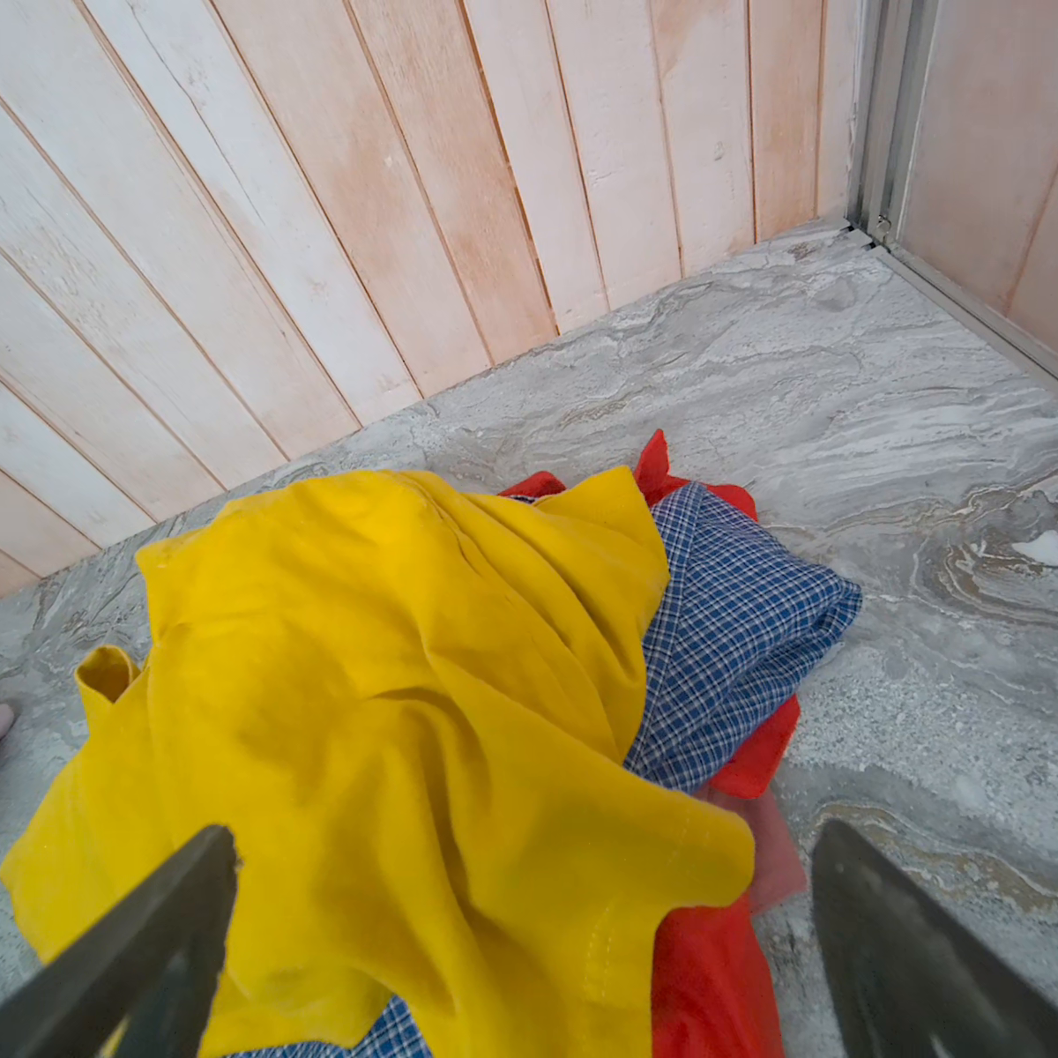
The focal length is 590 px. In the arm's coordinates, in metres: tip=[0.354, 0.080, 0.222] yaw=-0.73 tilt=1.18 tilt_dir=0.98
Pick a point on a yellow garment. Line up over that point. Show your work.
Yellow garment: at (382, 703)
Spot straight below the gripper: (649, 944)
Gap right in the image ≈ -0.068 m
Gap up in the image ≈ 0.059 m
Image right, in the arm's axes = (cos(yaw), sin(yaw)) = (cos(-0.73), sin(-0.73)) = (0.745, -0.667)
Image up, in the arm's axes = (-sin(yaw), cos(yaw)) = (0.667, 0.745)
Move = gap right × image right + gap up × image up = -0.068 × (0.745, -0.667) + 0.059 × (0.667, 0.745) = (-0.011, 0.089) m
Goal = tip + move = (0.354, 0.080) + (-0.011, 0.089) = (0.343, 0.169) m
Distance to move = √((-0.011)² + 0.089²) = 0.090 m
Lined up to begin with (within 0.02 m)? 0.090 ≥ 0.02, so no
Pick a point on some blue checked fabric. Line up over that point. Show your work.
Blue checked fabric: at (752, 614)
Spot straight below the gripper: (649, 944)
Gap right in the image ≈ 0.058 m
Gap up in the image ≈ 0.111 m
Image right, in the arm's axes = (cos(yaw), sin(yaw)) = (cos(-0.73), sin(-0.73)) = (0.745, -0.667)
Image up, in the arm's axes = (-sin(yaw), cos(yaw)) = (0.667, 0.745)
Move = gap right × image right + gap up × image up = 0.058 × (0.745, -0.667) + 0.111 × (0.667, 0.745) = (0.117, 0.044) m
Goal = tip + move = (0.354, 0.080) + (0.117, 0.044) = (0.471, 0.124) m
Distance to move = √(0.117² + 0.044²) = 0.125 m
Lined up to begin with (within 0.02 m)? 0.125 ≥ 0.02, so no
